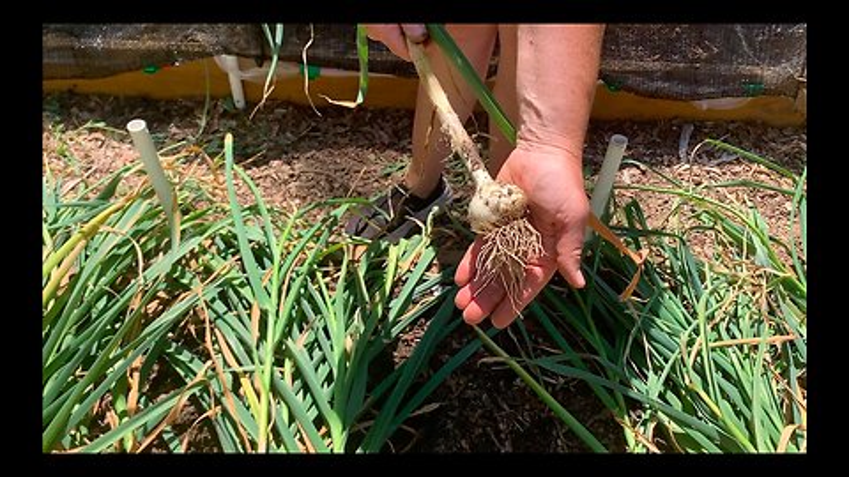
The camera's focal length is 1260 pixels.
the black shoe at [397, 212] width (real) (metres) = 0.08
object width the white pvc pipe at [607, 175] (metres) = 0.03
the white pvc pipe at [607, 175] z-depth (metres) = 2.02
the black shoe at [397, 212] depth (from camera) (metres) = 2.25
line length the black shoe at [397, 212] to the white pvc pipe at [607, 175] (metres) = 0.42
